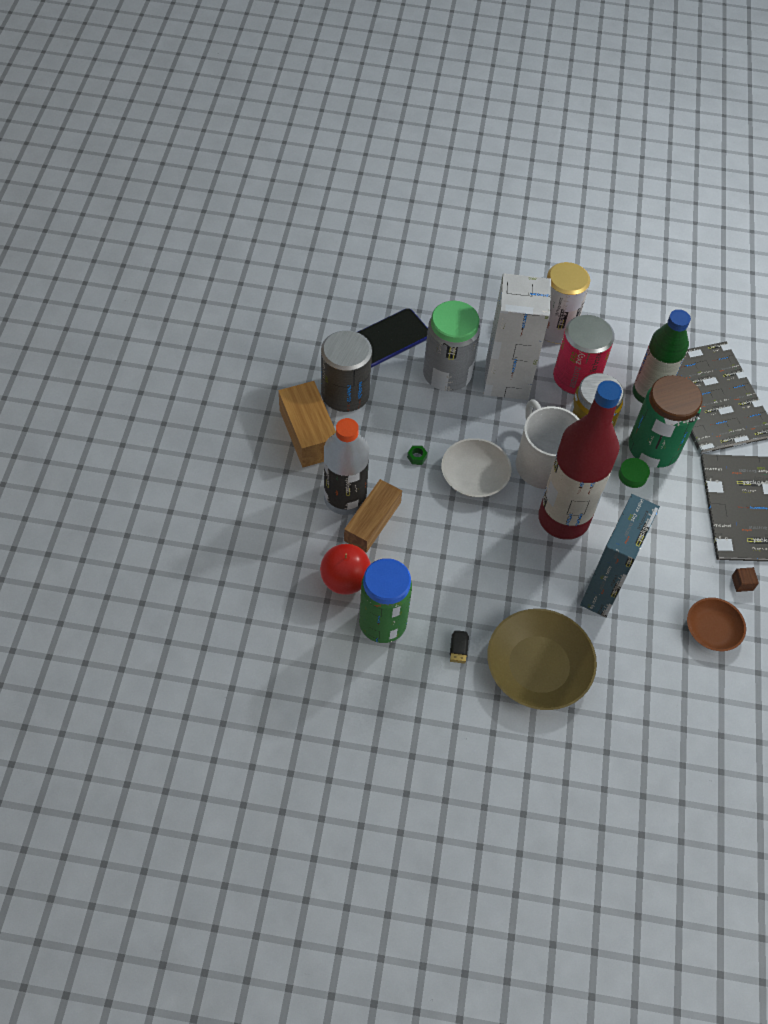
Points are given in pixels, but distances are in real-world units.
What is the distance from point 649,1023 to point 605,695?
39.7 cm

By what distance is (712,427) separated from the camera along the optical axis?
1.697 m

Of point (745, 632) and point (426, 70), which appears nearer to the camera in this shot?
point (745, 632)

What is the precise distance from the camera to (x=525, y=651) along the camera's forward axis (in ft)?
4.917

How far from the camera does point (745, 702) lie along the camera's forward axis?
1.479 metres

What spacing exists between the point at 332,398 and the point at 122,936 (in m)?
0.794

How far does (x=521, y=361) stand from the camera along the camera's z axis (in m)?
1.645

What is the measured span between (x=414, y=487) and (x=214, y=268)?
0.528 metres

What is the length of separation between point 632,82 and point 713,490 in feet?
3.035

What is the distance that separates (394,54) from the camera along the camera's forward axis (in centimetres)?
213.8

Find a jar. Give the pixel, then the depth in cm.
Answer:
[451, 345], 162.7 cm

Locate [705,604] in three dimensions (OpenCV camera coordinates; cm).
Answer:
(44.3, 12.8, 153.9)

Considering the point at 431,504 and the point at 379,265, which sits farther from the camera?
the point at 379,265

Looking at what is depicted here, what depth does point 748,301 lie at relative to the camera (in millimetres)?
1850

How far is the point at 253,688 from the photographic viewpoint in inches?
57.42

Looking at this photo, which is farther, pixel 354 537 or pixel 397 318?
pixel 397 318

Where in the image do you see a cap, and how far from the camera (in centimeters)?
(634, 472), 164.2 centimeters

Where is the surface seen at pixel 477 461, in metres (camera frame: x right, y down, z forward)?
(0.139, -0.075, 1.655)

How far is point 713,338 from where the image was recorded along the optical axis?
5.921ft
